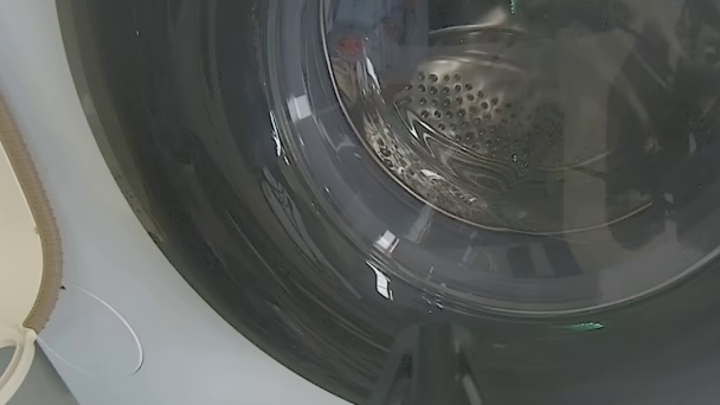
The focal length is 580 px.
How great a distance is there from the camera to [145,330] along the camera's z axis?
0.492 meters

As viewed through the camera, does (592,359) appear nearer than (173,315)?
Yes

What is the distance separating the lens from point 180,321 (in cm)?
47.4

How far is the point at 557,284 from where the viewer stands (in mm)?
358

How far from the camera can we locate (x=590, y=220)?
1.127 ft

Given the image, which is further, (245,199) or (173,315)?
(173,315)

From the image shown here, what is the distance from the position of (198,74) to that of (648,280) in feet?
0.899

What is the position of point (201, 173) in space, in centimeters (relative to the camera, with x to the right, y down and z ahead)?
(-8.4, -1.5, 33.6)

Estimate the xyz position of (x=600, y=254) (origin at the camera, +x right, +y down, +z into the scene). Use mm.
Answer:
(148, 31, 341)

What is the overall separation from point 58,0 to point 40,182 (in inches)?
6.34

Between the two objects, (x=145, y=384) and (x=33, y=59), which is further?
(x=145, y=384)

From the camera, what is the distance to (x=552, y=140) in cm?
33.2

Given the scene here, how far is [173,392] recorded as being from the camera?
52.9 centimetres

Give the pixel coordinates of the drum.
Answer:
[463,120]

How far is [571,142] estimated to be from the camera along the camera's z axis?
329 millimetres

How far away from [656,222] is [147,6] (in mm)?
291

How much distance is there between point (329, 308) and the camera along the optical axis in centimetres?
37.1

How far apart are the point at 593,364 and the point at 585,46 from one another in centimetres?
19.3
